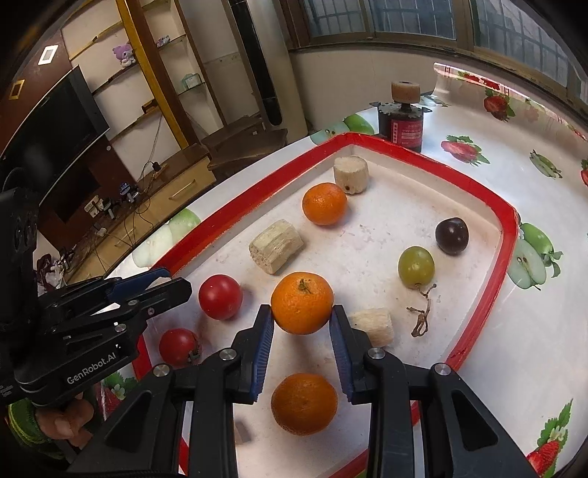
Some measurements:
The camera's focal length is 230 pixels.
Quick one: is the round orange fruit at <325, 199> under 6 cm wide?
yes
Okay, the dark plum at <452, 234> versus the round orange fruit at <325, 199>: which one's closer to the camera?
dark plum
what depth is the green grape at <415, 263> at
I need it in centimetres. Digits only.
12.9
